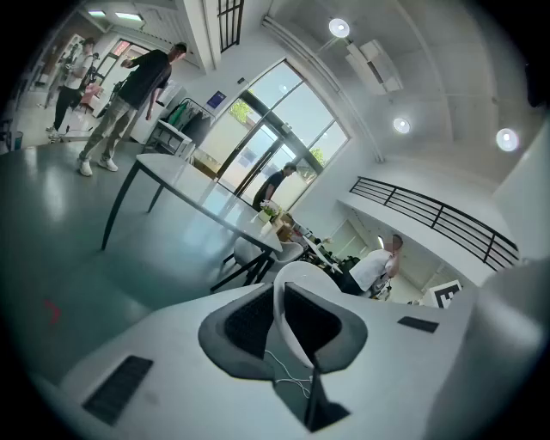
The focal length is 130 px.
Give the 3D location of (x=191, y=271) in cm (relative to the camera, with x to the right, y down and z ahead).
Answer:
(-76.8, 46.4, 99.9)

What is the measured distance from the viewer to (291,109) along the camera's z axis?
126.33 inches

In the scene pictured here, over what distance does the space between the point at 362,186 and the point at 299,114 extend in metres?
3.294

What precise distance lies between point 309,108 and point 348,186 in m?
3.091

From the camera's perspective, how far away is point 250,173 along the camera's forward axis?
3680 mm

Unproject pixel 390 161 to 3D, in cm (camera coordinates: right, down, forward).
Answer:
(428.3, -220.6, 372.8)

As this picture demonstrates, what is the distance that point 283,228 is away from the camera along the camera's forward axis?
359.8 cm

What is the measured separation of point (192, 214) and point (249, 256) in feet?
4.066

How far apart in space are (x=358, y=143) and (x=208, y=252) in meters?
5.699

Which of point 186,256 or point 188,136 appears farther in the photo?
point 188,136

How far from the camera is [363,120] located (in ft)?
10.026

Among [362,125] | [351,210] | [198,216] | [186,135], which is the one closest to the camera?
[198,216]

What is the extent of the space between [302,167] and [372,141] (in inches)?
106.69

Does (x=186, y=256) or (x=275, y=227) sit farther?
(x=275, y=227)

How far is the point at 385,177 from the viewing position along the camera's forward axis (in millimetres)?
3596

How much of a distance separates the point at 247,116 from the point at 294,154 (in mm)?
1788

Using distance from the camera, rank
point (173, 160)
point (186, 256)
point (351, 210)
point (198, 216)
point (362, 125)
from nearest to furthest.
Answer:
point (173, 160)
point (186, 256)
point (198, 216)
point (362, 125)
point (351, 210)

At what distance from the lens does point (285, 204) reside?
4.493 meters

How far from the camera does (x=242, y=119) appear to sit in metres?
3.032

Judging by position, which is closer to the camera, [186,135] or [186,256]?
[186,256]

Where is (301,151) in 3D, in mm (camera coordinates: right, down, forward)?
(774, -2169, 3837)

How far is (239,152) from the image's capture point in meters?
3.343

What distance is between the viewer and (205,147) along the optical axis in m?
3.028
